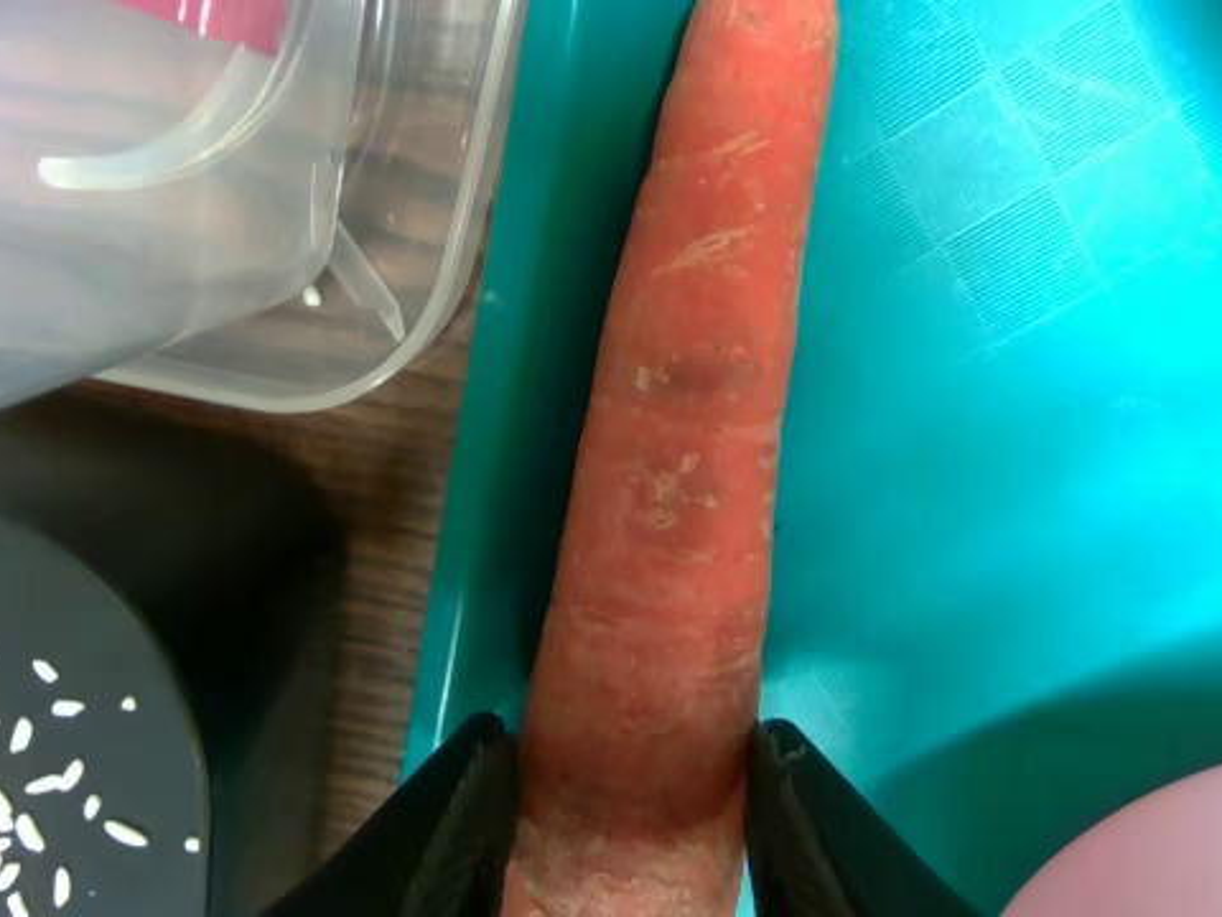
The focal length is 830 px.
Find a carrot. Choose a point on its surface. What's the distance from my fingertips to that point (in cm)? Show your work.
Where the fingertips would meet: at (625, 753), depth: about 9.5 cm
Carrot: at (645, 689), depth: about 8.1 cm
Forward = object depth - fingertip depth = 8.1 - 9.5 = -1.4 cm
Right of the fingertips: about 0.2 cm
Down from the fingertips: about -1.1 cm
Straight-line distance = sqrt(forward^2 + right^2 + down^2) = sqrt((-1.4)^2 + 0.2^2 + (-1.1)^2) = 1.8 cm
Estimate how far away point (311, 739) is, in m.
0.115
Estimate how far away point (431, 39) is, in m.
0.085
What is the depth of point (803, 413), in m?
0.096
